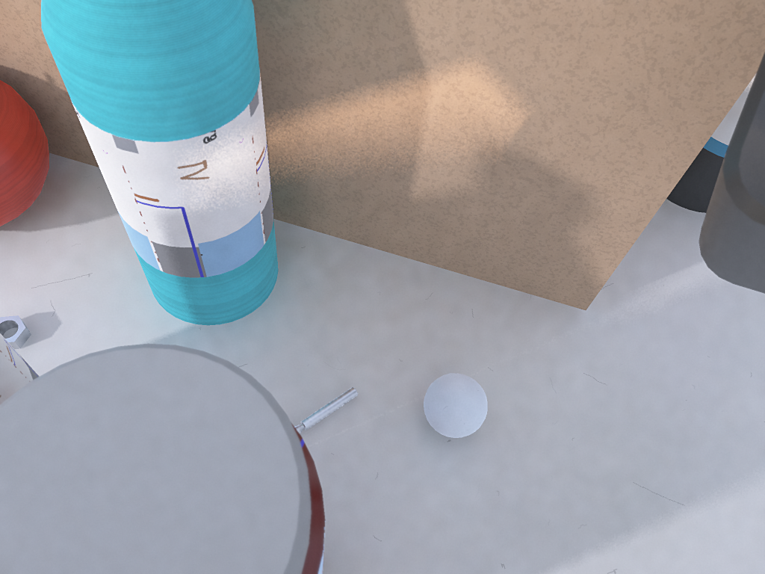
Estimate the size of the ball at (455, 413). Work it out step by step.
Real span ≈ 2.6 cm
Opposite edges: (455, 373), (455, 437)
Apparent span = 437 − 373 = 64 px
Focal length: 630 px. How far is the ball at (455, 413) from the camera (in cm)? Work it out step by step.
Depth = focal length × real span / apparent span = 630 × 2.6 / 64 = 25.6 cm
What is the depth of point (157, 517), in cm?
11.5
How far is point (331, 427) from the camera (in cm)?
26.7
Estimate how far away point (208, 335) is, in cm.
28.4
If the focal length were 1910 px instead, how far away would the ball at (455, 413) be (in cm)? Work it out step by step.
Depth = focal length × real span / apparent span = 1910 × 2.6 / 64 = 77.6 cm
